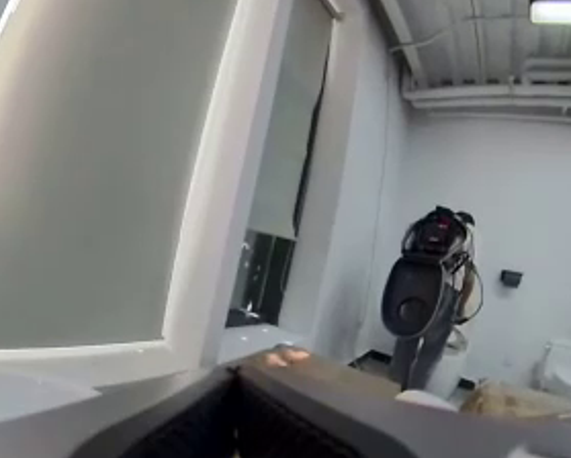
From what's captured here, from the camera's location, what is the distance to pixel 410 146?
2.82m

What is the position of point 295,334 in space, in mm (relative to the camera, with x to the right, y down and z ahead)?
(68, 580, 1699)

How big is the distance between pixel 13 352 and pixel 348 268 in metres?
1.76

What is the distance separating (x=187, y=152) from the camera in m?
1.04

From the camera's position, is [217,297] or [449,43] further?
[449,43]

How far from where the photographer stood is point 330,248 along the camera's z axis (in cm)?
169.2

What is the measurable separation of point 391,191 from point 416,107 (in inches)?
34.60

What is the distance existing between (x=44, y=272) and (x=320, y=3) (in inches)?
78.54

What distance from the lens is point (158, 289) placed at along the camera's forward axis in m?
1.04

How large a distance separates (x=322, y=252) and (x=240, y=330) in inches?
23.46

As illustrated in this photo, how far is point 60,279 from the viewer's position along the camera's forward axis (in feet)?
2.40

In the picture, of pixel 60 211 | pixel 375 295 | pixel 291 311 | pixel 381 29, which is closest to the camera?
pixel 60 211

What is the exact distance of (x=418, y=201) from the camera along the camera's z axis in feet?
9.02

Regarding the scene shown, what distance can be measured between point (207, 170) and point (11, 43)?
732mm

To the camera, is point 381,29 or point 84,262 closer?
point 84,262

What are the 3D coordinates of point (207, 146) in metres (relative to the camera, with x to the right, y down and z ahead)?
(-0.278, -0.306, 1.093)

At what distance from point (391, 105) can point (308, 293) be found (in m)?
1.61

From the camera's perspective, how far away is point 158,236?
39.32 inches

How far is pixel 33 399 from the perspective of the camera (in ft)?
1.47

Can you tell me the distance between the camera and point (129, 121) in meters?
0.84

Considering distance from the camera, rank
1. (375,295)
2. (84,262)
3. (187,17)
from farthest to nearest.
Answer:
(375,295) > (187,17) > (84,262)

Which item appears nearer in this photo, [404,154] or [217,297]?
[217,297]

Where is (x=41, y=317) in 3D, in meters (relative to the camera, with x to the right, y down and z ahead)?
(-0.672, 0.263, 0.693)
